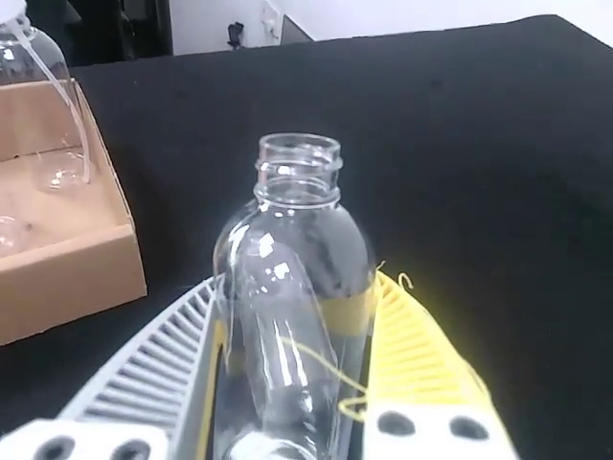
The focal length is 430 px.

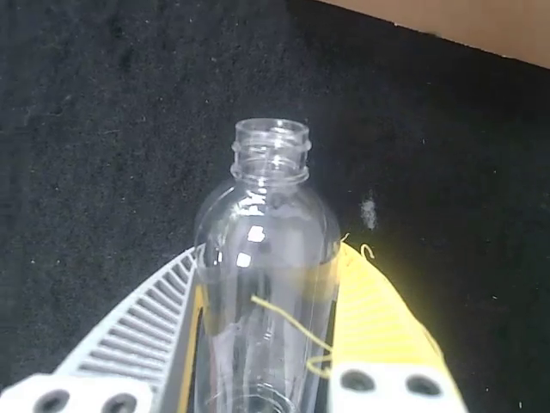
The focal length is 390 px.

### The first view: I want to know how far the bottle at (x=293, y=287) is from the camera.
10.4cm

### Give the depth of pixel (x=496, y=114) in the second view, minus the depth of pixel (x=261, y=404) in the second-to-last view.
6.5cm

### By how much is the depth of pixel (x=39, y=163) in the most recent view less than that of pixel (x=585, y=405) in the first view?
5.5cm

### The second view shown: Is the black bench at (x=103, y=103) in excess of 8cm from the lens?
Yes

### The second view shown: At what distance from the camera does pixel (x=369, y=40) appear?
16.9cm

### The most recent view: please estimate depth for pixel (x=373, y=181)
17.4cm

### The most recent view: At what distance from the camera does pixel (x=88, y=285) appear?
17.8cm

